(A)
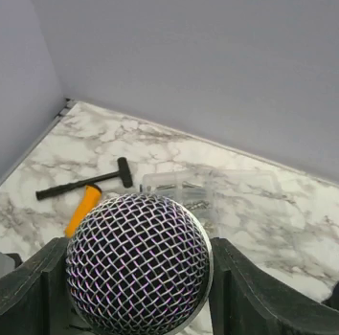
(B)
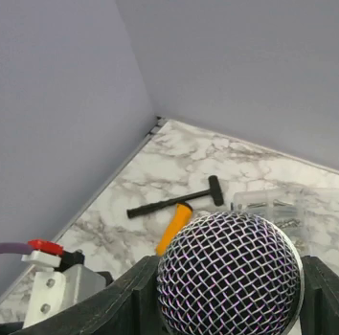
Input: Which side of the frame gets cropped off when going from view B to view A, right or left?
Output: Left
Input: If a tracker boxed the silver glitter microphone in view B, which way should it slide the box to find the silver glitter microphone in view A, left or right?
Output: Left
